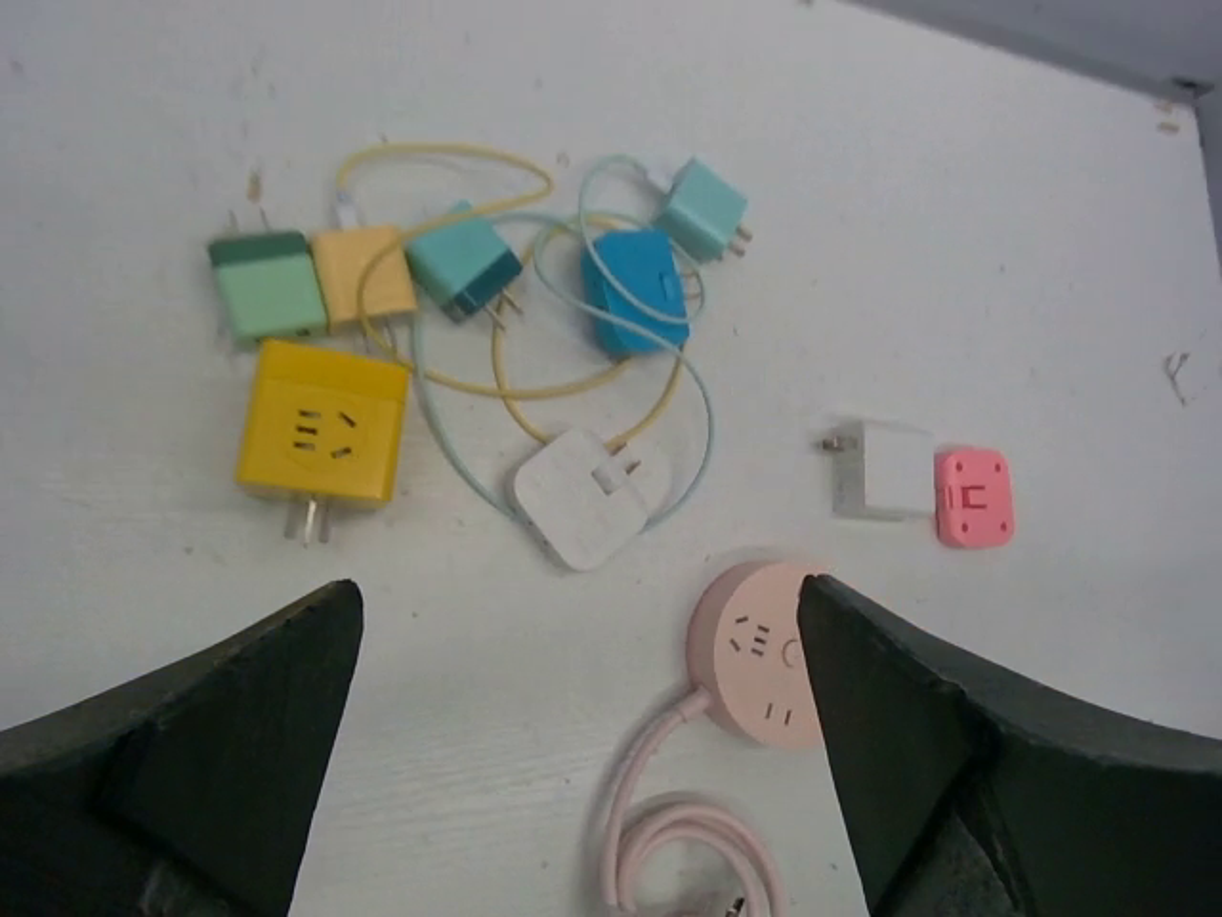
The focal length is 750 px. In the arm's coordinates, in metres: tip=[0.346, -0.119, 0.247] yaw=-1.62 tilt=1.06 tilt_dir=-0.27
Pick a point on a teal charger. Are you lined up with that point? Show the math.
Teal charger: pixel (464, 266)
Going straight down, the gripper lands at: (424, 594)
Offset right in the image ≈ 0.007 m
Offset up in the image ≈ 0.157 m
Image right, in the arm's axes = (cos(yaw), sin(yaw)) = (cos(-1.62), sin(-1.62)) = (-0.049, -0.999)
Image up, in the arm's axes = (-sin(yaw), cos(yaw)) = (0.999, -0.049)
Move = offset right × image right + offset up × image up = 0.007 × (-0.049, -0.999) + 0.157 × (0.999, -0.049) = (0.157, -0.015) m
New position = tip + move = (0.346, -0.119) + (0.157, -0.015) = (0.503, -0.134) m
Length of the move = √(0.157² + (-0.015)²) = 0.158 m
Lined up (within 0.02 m)? 0.158 ≥ 0.02, so no
